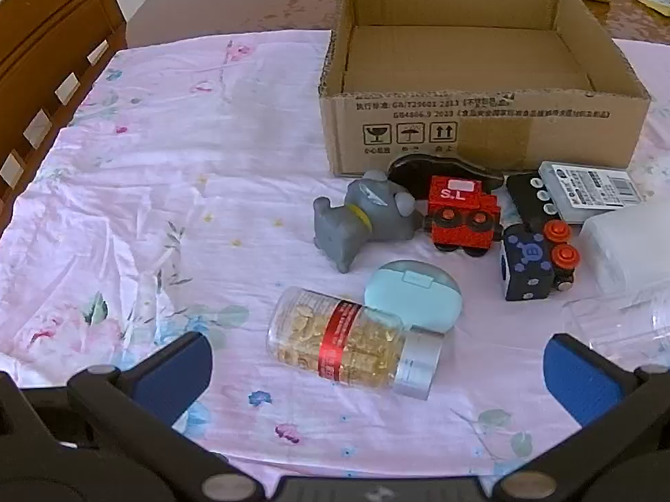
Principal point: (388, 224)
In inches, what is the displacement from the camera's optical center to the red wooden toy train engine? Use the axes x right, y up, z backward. (2.2, 0.0, -13.2)
